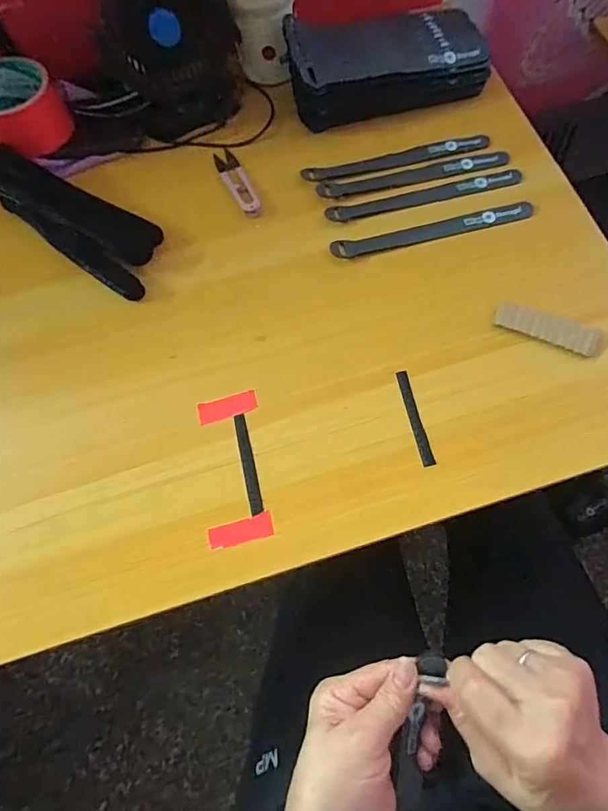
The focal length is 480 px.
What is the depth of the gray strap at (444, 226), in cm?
45.7
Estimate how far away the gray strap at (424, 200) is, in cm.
47.6
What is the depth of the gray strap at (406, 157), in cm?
49.6
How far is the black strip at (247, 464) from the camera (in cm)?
38.6
